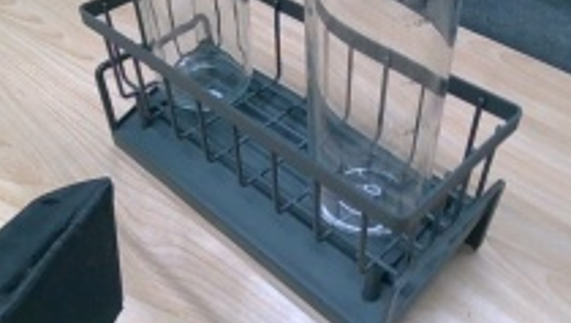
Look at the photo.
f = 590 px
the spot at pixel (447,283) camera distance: 31.9 cm
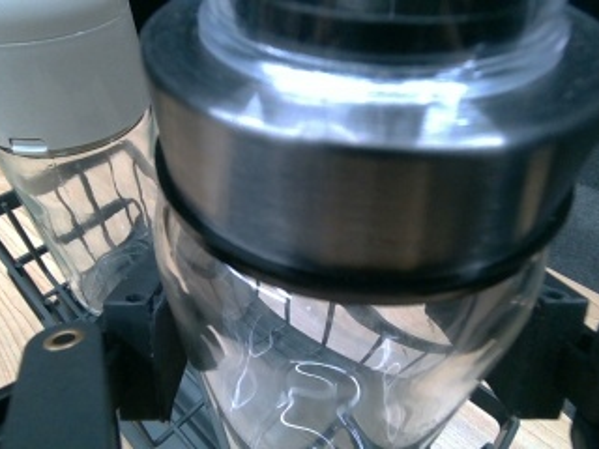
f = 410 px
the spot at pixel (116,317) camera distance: 6.9 cm
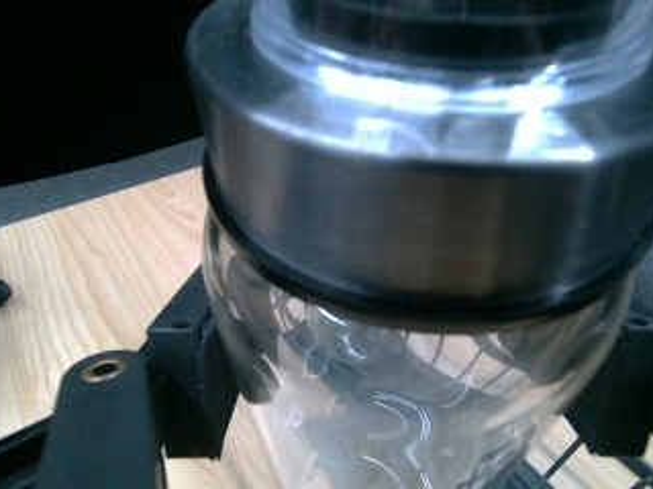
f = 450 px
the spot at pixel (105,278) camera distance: 39.4 cm
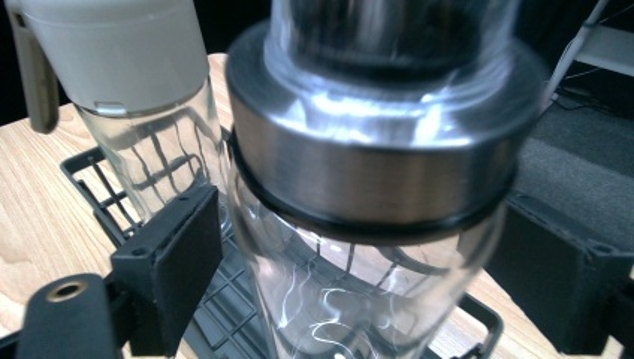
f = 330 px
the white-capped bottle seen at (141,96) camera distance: 12.9 cm
